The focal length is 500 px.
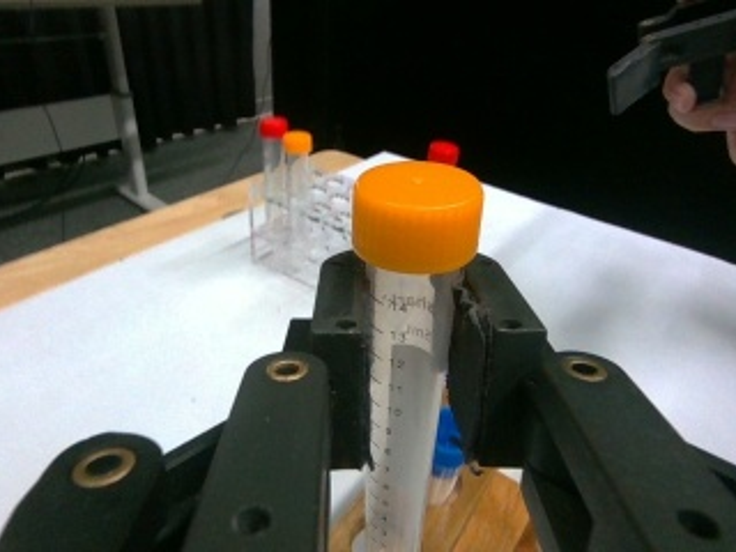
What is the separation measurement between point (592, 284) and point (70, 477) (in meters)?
0.471

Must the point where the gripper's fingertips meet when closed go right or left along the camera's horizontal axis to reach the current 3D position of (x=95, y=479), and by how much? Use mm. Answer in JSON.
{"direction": "left", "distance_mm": 39}

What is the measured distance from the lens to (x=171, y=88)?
2274 mm

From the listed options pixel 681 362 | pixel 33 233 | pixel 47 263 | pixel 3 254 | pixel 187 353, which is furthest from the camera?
pixel 33 233

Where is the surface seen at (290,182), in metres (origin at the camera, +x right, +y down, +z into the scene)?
(-0.061, -0.073, 0.391)

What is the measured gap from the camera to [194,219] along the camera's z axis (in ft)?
1.775

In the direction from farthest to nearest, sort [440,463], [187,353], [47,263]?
[47,263] > [187,353] > [440,463]

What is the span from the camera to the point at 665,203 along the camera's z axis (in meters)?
1.048

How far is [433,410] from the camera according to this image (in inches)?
3.84

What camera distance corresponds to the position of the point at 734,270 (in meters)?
0.502

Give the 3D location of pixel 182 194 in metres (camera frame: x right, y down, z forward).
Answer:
(-0.725, -0.319, 1.927)

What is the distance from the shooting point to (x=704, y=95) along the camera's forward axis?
0.284m

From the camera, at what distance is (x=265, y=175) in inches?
15.59

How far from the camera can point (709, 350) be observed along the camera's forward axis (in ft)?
1.283

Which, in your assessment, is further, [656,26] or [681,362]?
[681,362]

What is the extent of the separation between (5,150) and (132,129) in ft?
1.248

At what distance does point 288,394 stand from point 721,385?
1.316 ft

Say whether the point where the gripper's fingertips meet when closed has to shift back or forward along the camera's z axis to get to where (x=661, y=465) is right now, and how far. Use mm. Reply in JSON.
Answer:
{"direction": "back", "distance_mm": 59}

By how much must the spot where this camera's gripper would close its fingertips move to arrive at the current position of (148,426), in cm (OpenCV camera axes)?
(-13.7, 8.2, 17.5)

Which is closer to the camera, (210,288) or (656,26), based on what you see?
(656,26)

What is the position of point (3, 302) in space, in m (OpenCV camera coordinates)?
(-0.300, 0.022, 0.399)

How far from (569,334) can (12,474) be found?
0.377 m

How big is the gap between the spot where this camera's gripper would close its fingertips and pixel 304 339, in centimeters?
3.3

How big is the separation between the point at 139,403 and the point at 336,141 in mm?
1414

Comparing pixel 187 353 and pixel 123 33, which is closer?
pixel 187 353

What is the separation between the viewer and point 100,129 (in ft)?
5.417

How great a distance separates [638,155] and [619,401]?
115.1cm
